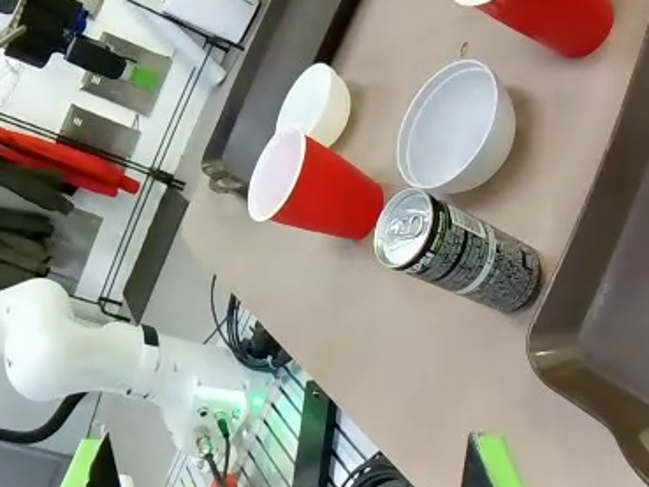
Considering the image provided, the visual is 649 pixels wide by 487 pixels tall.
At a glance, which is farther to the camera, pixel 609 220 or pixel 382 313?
pixel 382 313

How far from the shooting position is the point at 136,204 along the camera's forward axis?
4327 mm

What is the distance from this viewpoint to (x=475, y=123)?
53.6 centimetres

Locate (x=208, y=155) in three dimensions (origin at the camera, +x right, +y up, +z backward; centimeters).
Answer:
(-19.5, 15.0, -106.0)

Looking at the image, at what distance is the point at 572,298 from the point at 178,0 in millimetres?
4249

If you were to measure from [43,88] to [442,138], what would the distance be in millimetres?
4045

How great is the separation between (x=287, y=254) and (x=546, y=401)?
41.7 cm

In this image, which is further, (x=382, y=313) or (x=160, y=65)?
(x=160, y=65)

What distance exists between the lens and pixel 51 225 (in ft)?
13.591

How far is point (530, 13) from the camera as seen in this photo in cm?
41.0

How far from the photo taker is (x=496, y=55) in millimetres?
548

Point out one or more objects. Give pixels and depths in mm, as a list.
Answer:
- grey-white bowl [458,122]: 543 mm
- dark can [458,252]: 386 mm

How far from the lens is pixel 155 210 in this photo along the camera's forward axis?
4.381 metres

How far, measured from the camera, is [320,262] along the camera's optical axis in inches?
26.85

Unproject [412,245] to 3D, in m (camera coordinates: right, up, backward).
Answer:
(0.053, -0.001, -0.379)

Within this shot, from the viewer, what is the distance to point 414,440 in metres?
0.480

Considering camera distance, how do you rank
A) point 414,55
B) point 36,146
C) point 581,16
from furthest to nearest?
1. point 36,146
2. point 414,55
3. point 581,16

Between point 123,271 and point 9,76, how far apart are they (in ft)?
5.283
